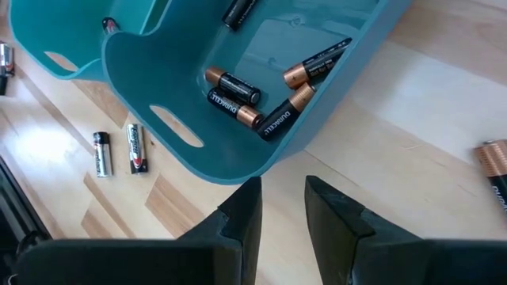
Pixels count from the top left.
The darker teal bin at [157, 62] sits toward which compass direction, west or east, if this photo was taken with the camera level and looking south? East.
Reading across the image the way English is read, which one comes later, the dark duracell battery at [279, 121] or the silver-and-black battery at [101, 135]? The dark duracell battery.
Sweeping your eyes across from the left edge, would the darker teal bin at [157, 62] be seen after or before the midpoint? Before.
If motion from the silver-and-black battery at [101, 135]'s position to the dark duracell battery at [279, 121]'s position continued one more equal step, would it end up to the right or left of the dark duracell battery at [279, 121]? Right.
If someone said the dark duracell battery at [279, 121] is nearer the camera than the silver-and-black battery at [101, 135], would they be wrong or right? Right.
